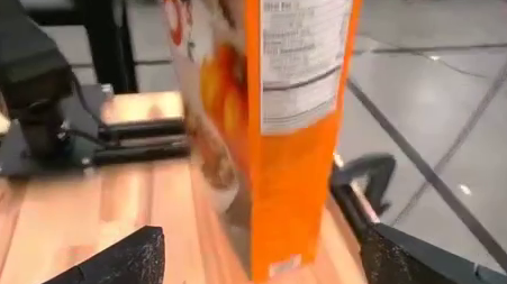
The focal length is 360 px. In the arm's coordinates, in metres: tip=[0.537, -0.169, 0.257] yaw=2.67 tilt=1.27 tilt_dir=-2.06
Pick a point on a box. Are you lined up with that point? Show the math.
Box: at (270, 112)
Going straight down, the gripper lands: below the picture
Gap right in the picture ≈ 0.015 m
Gap up in the picture ≈ 0.130 m
Picture right, in the arm's axes = (cos(yaw), sin(yaw)) = (cos(2.67), sin(2.67)) = (-0.891, 0.454)
Picture up, in the arm's axes = (-sin(yaw), cos(yaw)) = (-0.454, -0.891)
Move = gap right × picture right + gap up × picture up = 0.015 × (-0.891, 0.454) + 0.130 × (-0.454, -0.891) = (-0.072, -0.109) m
Target = tip + move = (0.537, -0.169) + (-0.072, -0.109) = (0.465, -0.278) m
Distance to move = √((-0.072)² + (-0.109)²) = 0.131 m
Lined up (within 0.02 m)? 0.131 ≥ 0.02, so no
